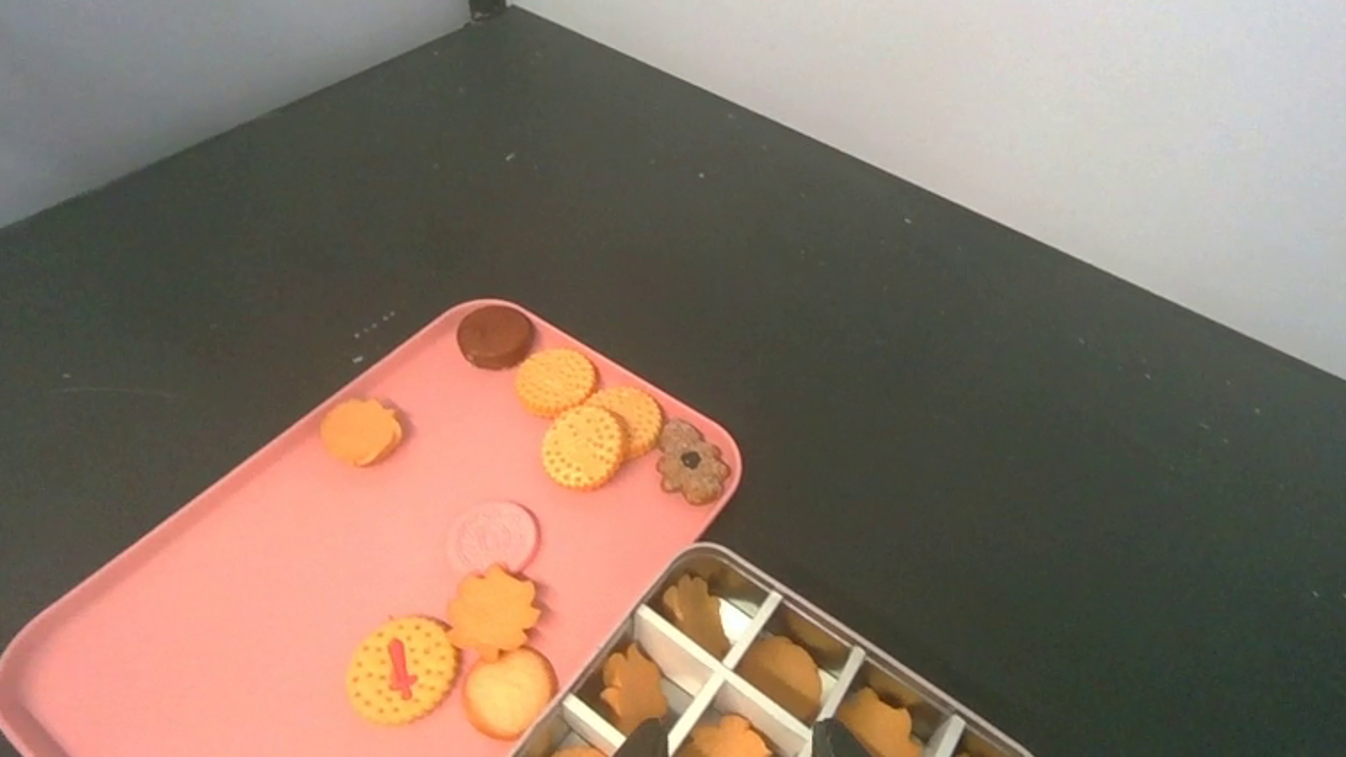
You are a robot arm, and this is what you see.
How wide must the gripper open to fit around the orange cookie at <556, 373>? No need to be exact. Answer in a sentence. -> Edge to edge, the orange cookie at <556, 373> spans 47mm.
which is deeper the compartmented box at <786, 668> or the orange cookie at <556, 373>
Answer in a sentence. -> Out of the compartmented box at <786, 668> and the orange cookie at <556, 373>, the one further from the camera is the orange cookie.
